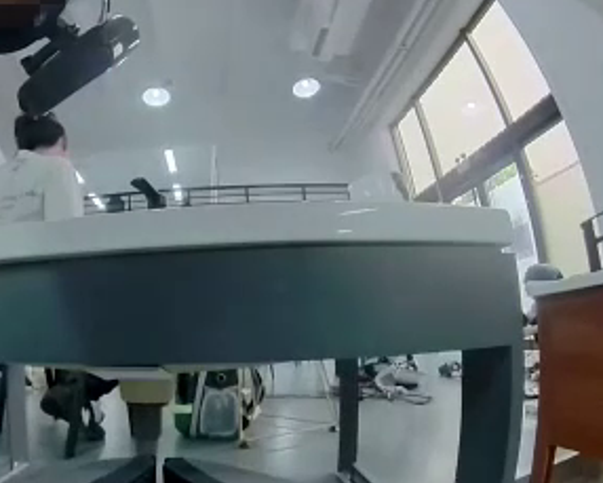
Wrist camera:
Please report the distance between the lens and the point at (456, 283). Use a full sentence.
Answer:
The camera sees the point at (456, 283) at a depth of 9.8 inches.
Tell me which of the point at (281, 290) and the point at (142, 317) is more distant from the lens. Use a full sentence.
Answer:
Of the point at (281, 290) and the point at (142, 317), the more remote from the camera is the point at (281, 290).
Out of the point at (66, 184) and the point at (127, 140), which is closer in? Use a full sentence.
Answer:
Of the point at (66, 184) and the point at (127, 140), nearest the camera position is the point at (66, 184).
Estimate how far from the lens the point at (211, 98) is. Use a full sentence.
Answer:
Measured from the camera, the point at (211, 98) is 230.5 inches away.
